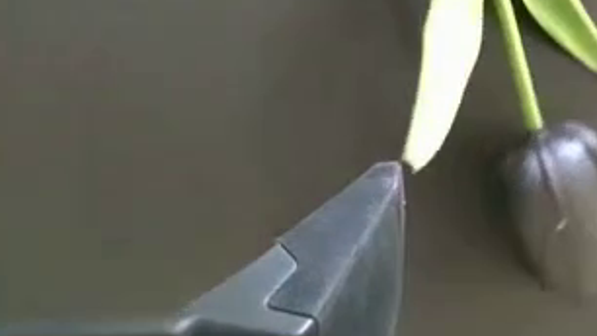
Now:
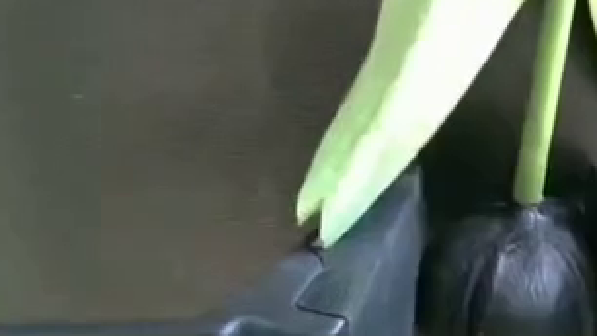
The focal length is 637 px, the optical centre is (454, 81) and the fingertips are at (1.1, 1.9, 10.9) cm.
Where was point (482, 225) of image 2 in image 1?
[514, 150]
